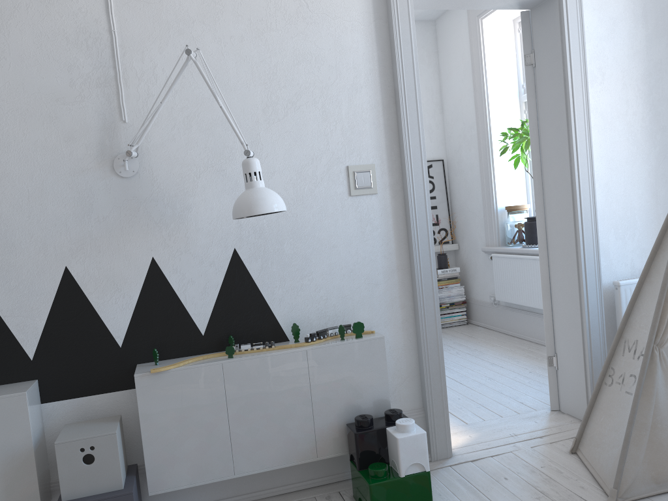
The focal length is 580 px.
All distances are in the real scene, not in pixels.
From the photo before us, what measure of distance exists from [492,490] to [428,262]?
0.95m

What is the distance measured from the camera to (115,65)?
2203 millimetres

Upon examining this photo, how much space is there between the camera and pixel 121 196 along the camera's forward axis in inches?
87.7

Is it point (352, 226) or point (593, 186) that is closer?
point (352, 226)

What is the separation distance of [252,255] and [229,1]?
1020mm

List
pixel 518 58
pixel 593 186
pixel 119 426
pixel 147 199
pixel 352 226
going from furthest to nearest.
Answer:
pixel 518 58
pixel 593 186
pixel 352 226
pixel 147 199
pixel 119 426

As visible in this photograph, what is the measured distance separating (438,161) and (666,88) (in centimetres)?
282

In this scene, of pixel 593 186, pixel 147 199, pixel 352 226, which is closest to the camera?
pixel 147 199

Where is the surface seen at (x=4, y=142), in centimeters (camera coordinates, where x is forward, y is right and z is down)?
(211, -121, -41)

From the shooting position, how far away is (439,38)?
18.2 ft

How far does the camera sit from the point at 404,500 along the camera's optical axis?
2120 millimetres

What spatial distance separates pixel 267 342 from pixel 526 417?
1.52 metres

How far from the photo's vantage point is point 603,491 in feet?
7.13

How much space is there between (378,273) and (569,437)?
46.9 inches

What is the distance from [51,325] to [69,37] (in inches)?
42.5

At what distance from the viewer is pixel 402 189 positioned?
8.32 ft

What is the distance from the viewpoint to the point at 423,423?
2.58 metres

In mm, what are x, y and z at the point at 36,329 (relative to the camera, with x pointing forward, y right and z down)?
(2164, -1114, 276)

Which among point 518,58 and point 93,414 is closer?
point 93,414

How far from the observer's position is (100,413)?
7.33 feet

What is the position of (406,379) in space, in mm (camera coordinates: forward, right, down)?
(2572, 323, 552)

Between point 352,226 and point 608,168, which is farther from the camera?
point 608,168

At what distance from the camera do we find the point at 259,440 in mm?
2226
